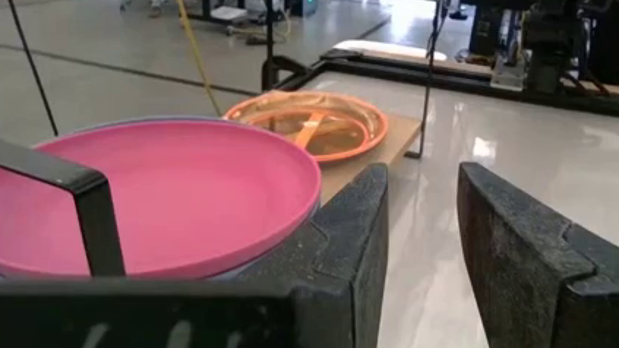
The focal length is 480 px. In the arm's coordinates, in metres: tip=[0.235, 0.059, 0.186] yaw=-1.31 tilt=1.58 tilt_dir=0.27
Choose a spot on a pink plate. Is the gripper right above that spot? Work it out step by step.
Pink plate: pixel (212, 180)
Going straight down, the gripper lands: below the picture
Gap right in the picture ≈ -0.129 m
Gap up in the picture ≈ 0.214 m
Picture right, in the arm's axes = (cos(yaw), sin(yaw)) = (cos(-1.31), sin(-1.31)) = (0.258, -0.966)
Picture up, in the arm's axes = (-sin(yaw), cos(yaw)) = (0.966, 0.258)
Move = gap right × picture right + gap up × picture up = -0.129 × (0.258, -0.966) + 0.214 × (0.966, 0.258) = (0.173, 0.180) m
Goal = tip + move = (0.235, 0.059) + (0.173, 0.180) = (0.408, 0.239) m
Distance to move = √(0.173² + 0.180²) = 0.250 m
Lined up (within 0.02 m)? 0.250 ≥ 0.02, so no
